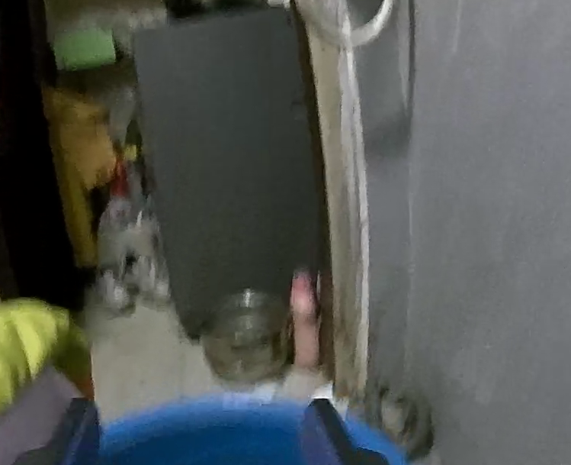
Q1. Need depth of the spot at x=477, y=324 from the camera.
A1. 664 millimetres.

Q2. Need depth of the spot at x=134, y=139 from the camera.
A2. 1677 millimetres.

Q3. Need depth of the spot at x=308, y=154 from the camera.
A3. 1196 millimetres.

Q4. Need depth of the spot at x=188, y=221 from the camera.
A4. 1155 millimetres.

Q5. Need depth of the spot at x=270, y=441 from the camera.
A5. 359 millimetres.

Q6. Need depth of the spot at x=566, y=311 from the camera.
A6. 465 millimetres.

